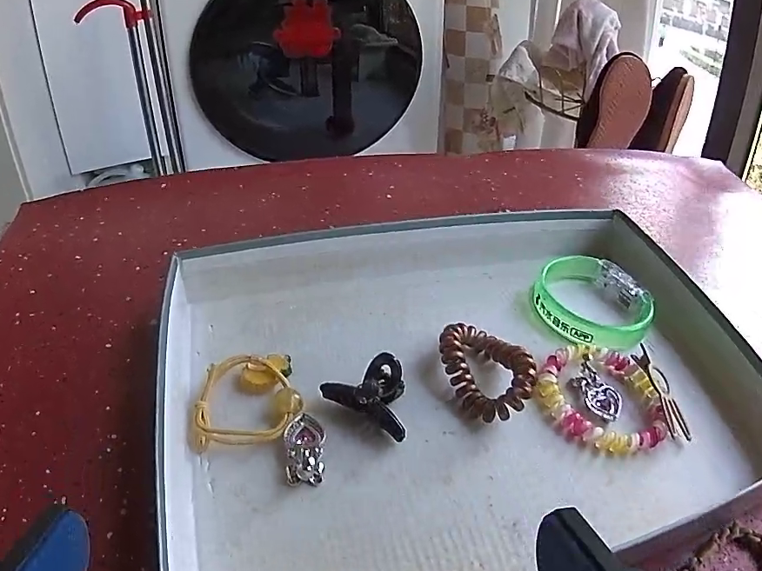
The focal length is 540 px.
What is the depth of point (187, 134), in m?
1.094
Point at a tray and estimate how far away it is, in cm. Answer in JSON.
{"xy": [423, 527], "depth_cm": 20.1}
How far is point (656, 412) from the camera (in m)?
0.224
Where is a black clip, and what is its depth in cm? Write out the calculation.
Pixel: (384, 386)
Opposite edges: (361, 414), (395, 357)
Size in pixels = √((395 - 361)² + (414 - 357)²) = 66 px
Actual size ≈ 2.9 cm
Distance = focal length · actual size / size in pixels = 540 · 2.9 / 66 = 23.7 cm
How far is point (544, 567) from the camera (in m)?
0.102
